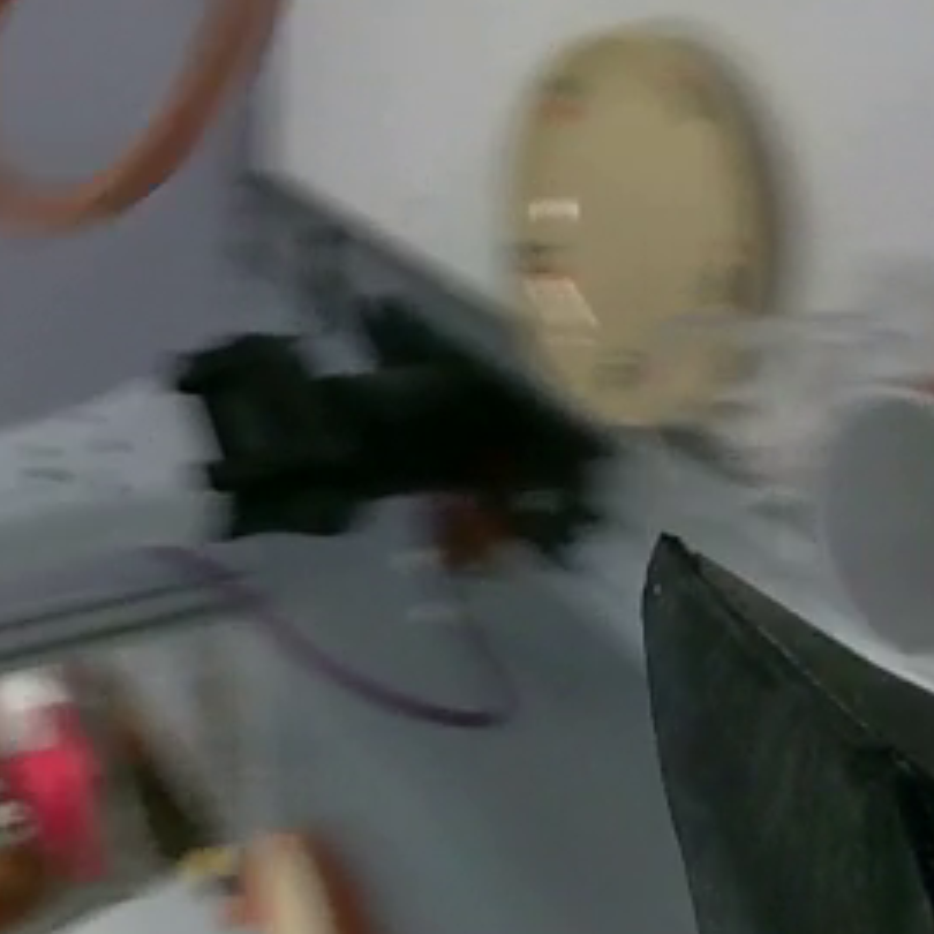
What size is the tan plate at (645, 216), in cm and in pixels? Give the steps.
Actual size ≈ 15.3 cm
Opposite edges: (646, 25), (646, 430)
Size in the image = 430 - 25 = 405 px
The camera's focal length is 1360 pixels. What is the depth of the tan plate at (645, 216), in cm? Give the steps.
Distance = focal length · actual size / size in the image = 1360 · 15.3 / 405 = 51.4 cm
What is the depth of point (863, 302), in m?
0.440
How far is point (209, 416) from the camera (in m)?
0.589
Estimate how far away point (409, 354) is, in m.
0.703
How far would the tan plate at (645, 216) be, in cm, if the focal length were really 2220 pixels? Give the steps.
Distance = focal length · actual size / size in the image = 2220 · 15.3 / 405 = 83.9 cm
